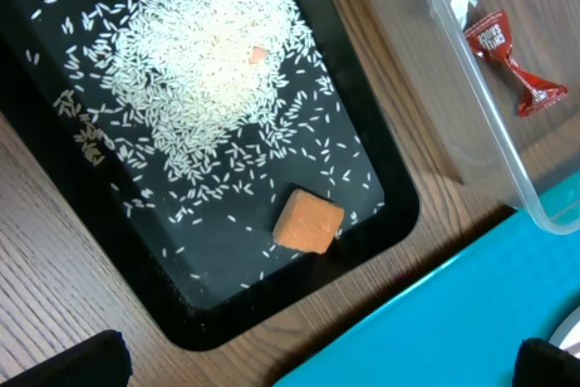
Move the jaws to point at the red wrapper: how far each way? 0.142 meters right and 0.031 meters up
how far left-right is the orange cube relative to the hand 0.011 meters left
